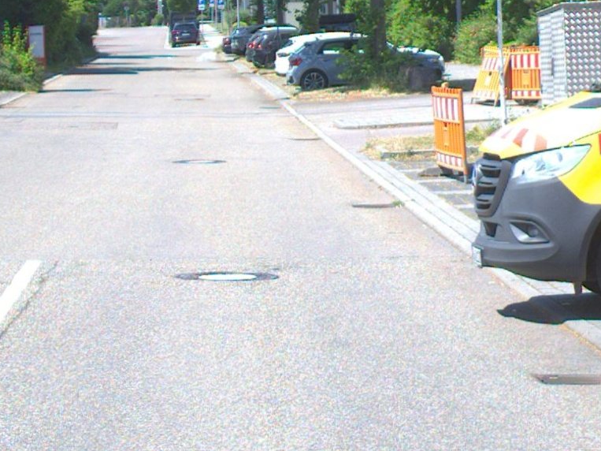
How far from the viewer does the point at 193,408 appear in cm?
1318

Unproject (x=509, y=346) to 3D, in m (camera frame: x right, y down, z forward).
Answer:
(1.22, 0.70, 15.75)

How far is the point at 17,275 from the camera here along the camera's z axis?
2133 cm

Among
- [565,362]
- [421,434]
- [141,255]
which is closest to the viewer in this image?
[421,434]

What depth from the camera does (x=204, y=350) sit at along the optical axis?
51.6ft

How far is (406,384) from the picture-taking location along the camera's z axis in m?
14.1

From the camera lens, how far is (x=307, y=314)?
18.0 meters

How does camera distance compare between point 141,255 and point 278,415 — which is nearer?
point 278,415

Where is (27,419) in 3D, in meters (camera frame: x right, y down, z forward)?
(-1.30, 0.91, 12.90)

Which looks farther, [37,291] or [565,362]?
[37,291]

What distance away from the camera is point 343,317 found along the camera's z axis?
17737mm

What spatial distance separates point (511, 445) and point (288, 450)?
980 millimetres

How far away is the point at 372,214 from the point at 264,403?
14753mm

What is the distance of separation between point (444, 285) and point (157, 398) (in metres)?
6.66

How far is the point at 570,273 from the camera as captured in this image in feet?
54.4

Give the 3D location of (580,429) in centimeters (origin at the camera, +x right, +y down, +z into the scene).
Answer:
(126, 91, 1219)

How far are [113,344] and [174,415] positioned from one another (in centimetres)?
344

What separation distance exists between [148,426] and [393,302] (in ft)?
20.5

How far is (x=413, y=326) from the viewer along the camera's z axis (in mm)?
17184

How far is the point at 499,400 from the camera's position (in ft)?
43.6

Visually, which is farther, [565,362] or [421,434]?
[565,362]

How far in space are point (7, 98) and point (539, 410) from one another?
163 ft

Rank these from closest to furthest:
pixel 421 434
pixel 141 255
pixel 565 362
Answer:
pixel 421 434 → pixel 565 362 → pixel 141 255
